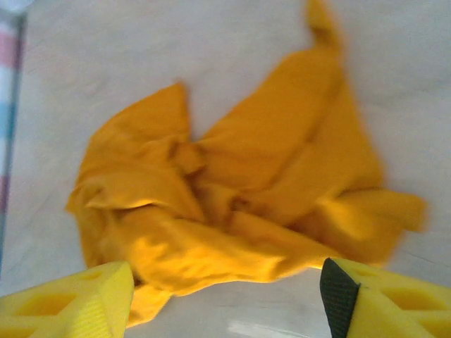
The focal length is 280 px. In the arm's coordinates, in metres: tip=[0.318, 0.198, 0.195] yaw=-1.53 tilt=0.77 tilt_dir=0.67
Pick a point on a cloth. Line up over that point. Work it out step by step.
Cloth: at (277, 193)
Going straight down, the gripper lands at: (326, 231)
Error right in the image ≈ -0.044 m
Error up in the image ≈ 0.036 m
Image right, in the arm's axes = (cos(yaw), sin(yaw)) = (cos(-1.53), sin(-1.53)) = (0.041, -0.999)
Image up, in the arm's axes = (-sin(yaw), cos(yaw)) = (0.999, 0.041)
Move = error right · image right + error up · image up = -0.044 · (0.041, -0.999) + 0.036 · (0.999, 0.041) = (0.034, 0.045) m
Target = tip + move = (0.318, 0.198) + (0.034, 0.045) = (0.352, 0.243) m
Distance to move = √(0.034² + 0.045²) = 0.056 m
Lined up already (within 0.02 m)? 0.056 ≥ 0.02, so no
